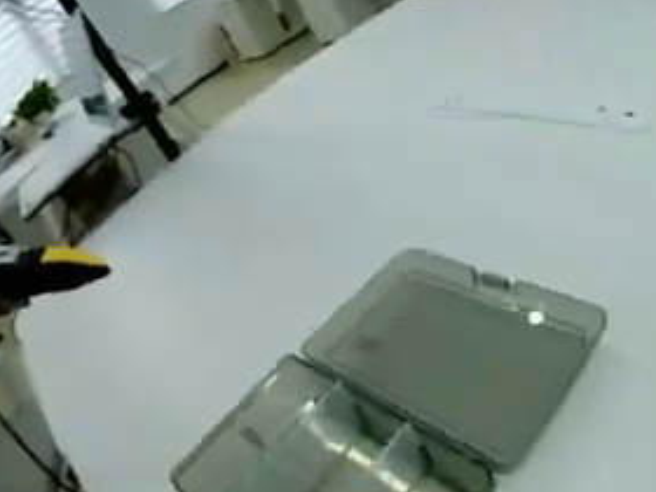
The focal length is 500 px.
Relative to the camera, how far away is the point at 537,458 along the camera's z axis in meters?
0.23

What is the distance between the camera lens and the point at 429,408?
25.6cm

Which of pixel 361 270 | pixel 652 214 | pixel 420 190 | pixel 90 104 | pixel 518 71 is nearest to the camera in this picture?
pixel 652 214

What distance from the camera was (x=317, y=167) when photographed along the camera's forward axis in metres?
0.60

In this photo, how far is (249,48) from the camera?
4.53m

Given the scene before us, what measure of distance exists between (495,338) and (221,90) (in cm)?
437.7

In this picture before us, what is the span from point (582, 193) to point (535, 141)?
0.10 metres

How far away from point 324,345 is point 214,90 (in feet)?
14.56

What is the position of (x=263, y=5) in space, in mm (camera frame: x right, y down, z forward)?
(-596, -2324, 4365)

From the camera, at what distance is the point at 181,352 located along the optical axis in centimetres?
43.2

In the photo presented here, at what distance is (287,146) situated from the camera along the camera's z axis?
688 millimetres

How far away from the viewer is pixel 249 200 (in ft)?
1.98

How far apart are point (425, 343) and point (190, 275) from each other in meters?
0.31

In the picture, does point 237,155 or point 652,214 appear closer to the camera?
point 652,214

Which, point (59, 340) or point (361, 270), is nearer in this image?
point (361, 270)

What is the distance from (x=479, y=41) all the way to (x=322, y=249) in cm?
50.0

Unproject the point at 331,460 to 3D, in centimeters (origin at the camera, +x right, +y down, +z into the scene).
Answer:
(0.3, 13.1, 28.4)

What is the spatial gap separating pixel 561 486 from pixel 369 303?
0.574 ft

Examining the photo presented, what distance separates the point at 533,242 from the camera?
14.09 inches

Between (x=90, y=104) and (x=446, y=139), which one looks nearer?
(x=446, y=139)

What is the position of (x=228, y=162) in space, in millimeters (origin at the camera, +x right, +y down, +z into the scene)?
(-149, -128, 738)

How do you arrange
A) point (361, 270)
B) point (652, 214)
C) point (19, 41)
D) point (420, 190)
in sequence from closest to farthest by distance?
point (652, 214) < point (361, 270) < point (420, 190) < point (19, 41)

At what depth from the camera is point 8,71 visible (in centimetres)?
383.7
